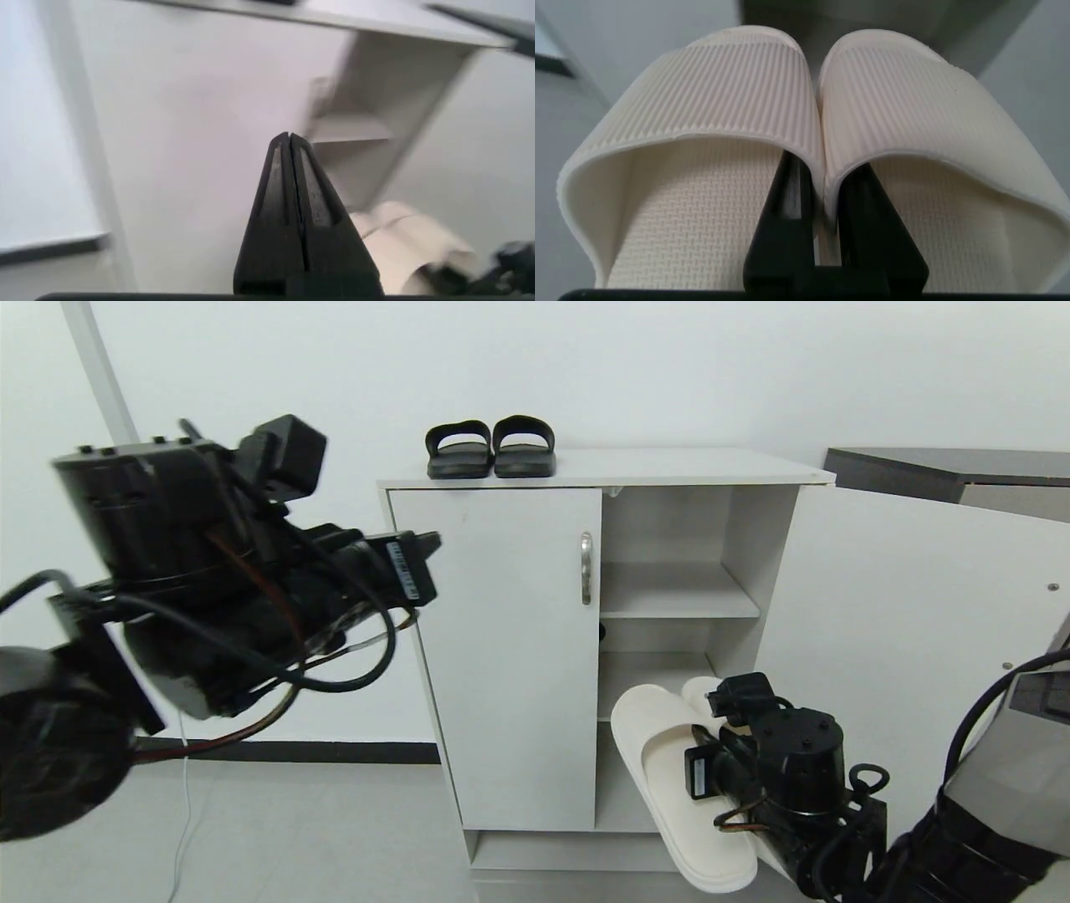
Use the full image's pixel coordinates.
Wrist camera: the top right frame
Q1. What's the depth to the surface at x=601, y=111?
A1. 0.314 m.

